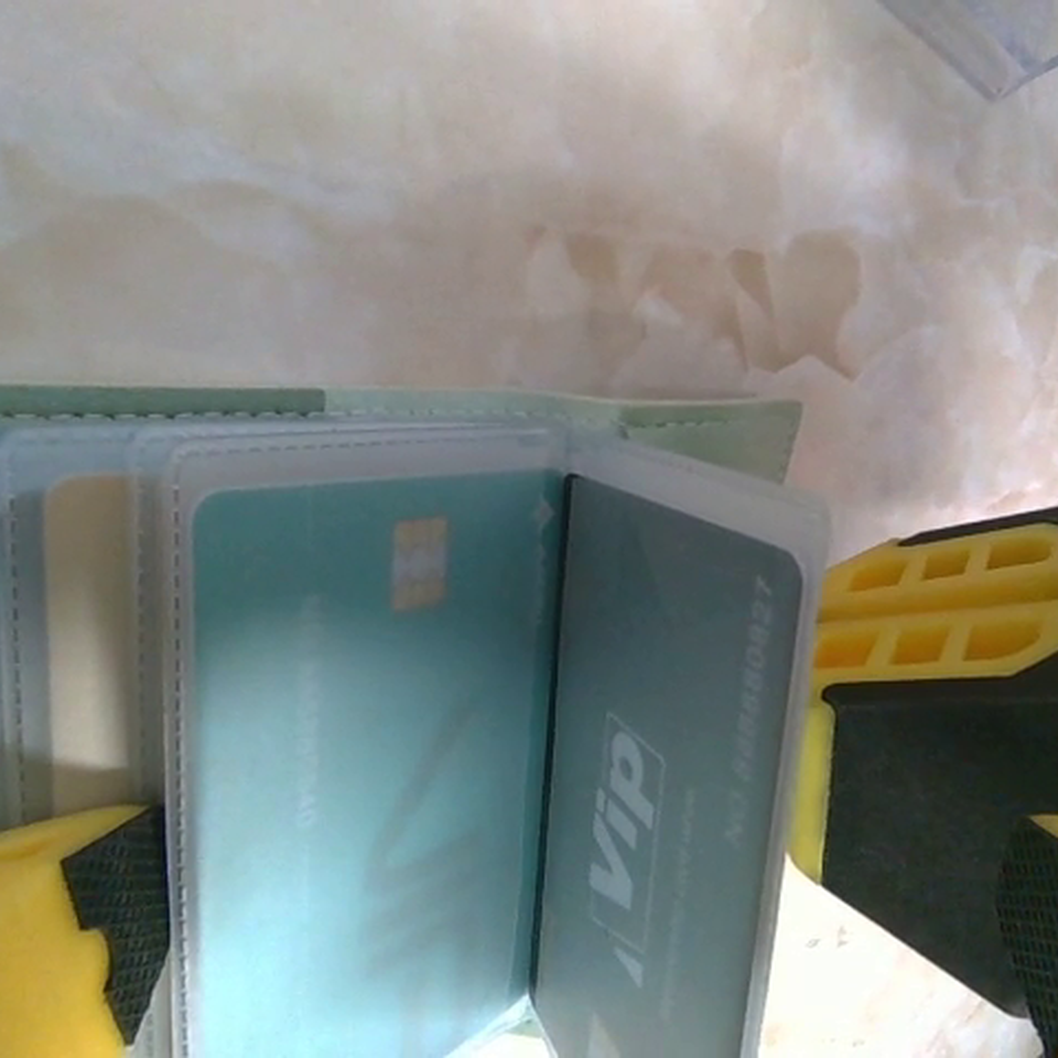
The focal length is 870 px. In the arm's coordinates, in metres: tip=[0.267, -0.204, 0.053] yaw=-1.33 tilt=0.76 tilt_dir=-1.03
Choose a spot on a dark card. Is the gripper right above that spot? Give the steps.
Dark card: at (660, 772)
Where the gripper would land: (430, 750)
Offset right in the picture ≈ 0.021 m
Offset up in the picture ≈ -0.002 m
Picture right, in the arm's axes = (cos(yaw), sin(yaw)) = (cos(-1.33), sin(-1.33)) = (0.238, -0.971)
Picture up, in the arm's axes = (-sin(yaw), cos(yaw)) = (0.971, 0.238)
Move = offset right × picture right + offset up × picture up = 0.021 × (0.238, -0.971) + (-0.002) × (0.971, 0.238) = (0.003, -0.021) m
New position = tip + move = (0.267, -0.204) + (0.003, -0.021) = (0.270, -0.225) m
Length of the move = √(0.003² + (-0.021)²) = 0.021 m
Lined up (within 0.02 m)? 0.021 ≥ 0.02, so no
